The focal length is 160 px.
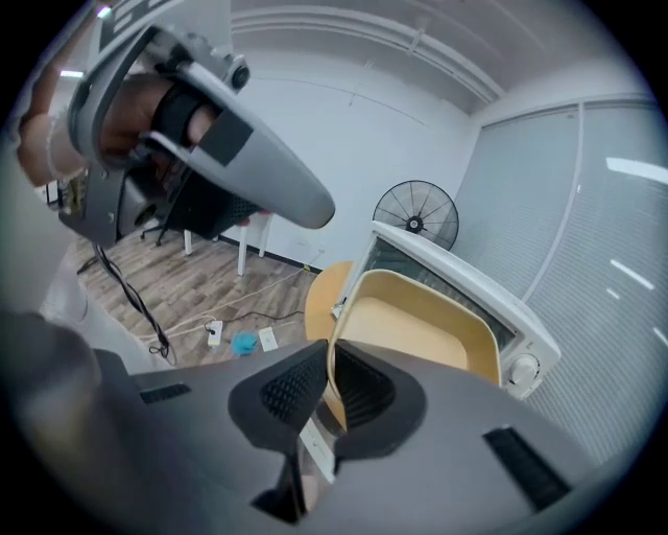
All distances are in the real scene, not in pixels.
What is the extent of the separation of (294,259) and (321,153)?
4.220 ft

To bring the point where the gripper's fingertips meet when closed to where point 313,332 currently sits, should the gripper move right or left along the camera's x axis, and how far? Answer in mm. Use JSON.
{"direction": "left", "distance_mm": 44}

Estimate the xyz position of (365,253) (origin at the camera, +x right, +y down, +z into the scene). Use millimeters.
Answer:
(71, -24, 360)

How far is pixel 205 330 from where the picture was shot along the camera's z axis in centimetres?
85.2

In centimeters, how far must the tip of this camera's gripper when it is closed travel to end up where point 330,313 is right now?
32.3

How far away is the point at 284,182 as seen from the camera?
6.5 cm

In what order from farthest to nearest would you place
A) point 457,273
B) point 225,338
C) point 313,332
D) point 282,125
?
point 282,125
point 225,338
point 313,332
point 457,273

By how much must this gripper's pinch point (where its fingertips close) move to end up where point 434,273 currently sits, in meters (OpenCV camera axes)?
(0.188, -0.035, 0.153)

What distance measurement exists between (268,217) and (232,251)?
0.661 m

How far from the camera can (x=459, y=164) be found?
1.315 meters

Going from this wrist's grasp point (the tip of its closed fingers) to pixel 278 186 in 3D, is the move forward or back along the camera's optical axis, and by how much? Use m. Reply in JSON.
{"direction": "back", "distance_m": 0.041}

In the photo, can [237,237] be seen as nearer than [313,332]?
No

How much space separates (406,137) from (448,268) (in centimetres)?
183.9

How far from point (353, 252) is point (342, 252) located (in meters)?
0.125

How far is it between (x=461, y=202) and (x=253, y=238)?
2403 millimetres

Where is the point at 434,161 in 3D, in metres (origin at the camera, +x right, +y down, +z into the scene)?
(1.088, -1.120, 1.376)

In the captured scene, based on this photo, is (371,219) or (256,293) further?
(371,219)

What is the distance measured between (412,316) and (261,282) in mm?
1618

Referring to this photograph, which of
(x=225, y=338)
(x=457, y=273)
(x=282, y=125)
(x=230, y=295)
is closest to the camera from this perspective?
(x=457, y=273)

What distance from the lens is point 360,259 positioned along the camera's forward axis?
14.58 inches

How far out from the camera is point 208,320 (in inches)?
36.68

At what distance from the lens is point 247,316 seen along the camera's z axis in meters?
1.122

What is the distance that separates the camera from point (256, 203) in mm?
67

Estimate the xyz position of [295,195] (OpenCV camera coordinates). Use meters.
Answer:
(-0.019, -0.033, 0.072)

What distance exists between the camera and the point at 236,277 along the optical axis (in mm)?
1457

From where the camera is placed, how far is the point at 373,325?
14.3 cm

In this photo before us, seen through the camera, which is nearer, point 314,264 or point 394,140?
point 394,140
